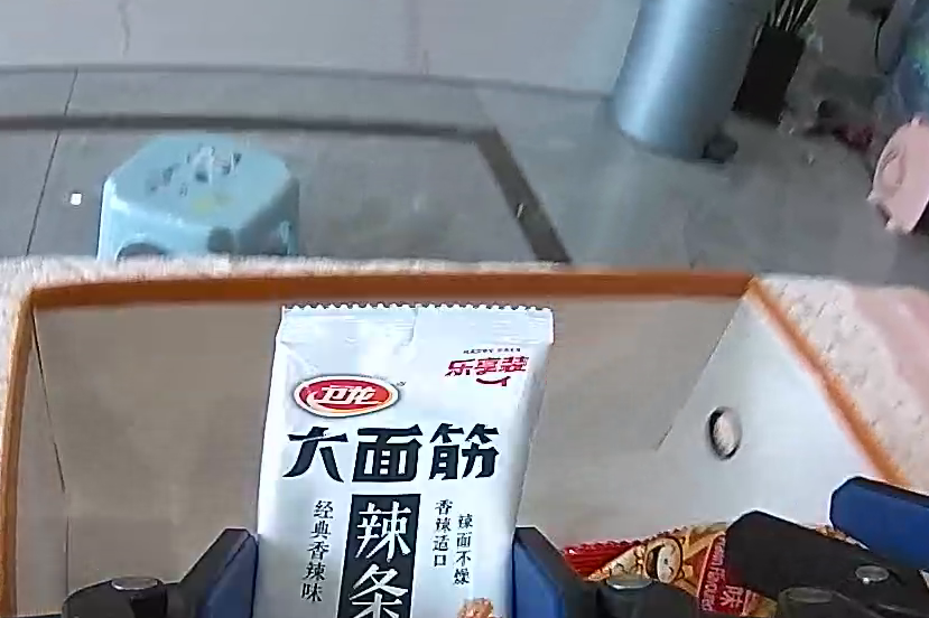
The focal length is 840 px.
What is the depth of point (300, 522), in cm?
13.8
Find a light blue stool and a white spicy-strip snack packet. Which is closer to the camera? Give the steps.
Light blue stool: pixel (202, 197), depth ≈ 94.4 cm
White spicy-strip snack packet: pixel (398, 511), depth ≈ 13.9 cm
Compare the depths: 13.9 < 94.4
Closer to the camera: white spicy-strip snack packet
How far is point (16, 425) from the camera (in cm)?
22.3
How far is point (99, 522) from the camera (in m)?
0.321
